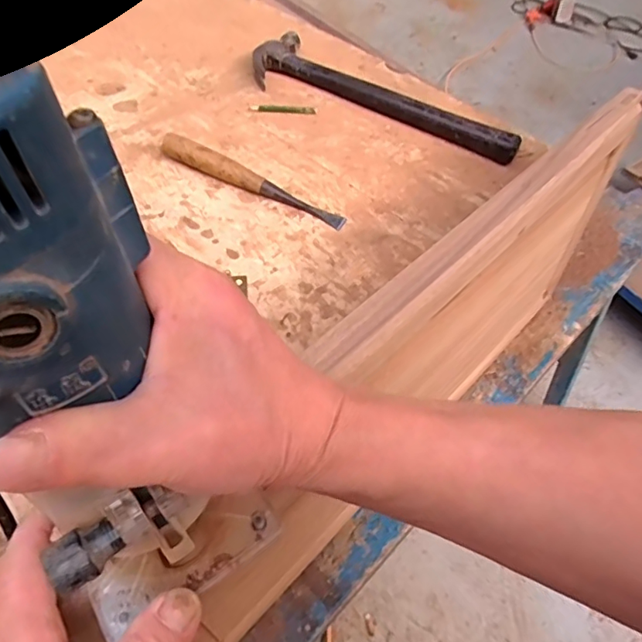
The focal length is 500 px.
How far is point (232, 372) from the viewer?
0.563 feet

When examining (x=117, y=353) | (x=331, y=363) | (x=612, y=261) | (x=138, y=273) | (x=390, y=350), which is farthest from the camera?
(x=612, y=261)

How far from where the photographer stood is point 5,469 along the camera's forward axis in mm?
124

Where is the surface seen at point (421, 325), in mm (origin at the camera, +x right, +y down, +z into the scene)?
(79, 3, 395)

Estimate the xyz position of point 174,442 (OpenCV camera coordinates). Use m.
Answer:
(-0.044, 0.037, 0.152)

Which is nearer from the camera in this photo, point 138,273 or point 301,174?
point 138,273

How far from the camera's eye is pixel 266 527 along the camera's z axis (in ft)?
0.818

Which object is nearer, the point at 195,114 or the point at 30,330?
the point at 30,330

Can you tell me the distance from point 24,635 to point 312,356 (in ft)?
0.665

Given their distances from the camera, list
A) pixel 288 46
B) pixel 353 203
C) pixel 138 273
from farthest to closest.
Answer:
pixel 288 46
pixel 353 203
pixel 138 273

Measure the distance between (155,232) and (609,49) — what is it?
2.505 metres

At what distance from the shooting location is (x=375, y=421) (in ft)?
0.644

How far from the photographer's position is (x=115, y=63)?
747mm

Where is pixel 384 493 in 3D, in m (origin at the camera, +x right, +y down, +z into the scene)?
(0.024, 0.066, 0.193)

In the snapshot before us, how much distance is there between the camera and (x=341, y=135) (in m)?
0.667

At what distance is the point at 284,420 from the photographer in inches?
7.21

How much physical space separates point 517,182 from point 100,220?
412 millimetres

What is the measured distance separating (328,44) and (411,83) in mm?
155

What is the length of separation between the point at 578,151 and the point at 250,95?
44.7cm

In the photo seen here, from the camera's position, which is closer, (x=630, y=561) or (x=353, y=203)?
(x=630, y=561)

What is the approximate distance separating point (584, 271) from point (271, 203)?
22.81 inches

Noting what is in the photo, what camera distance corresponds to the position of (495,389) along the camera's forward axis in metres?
0.720

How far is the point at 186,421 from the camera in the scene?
0.156m
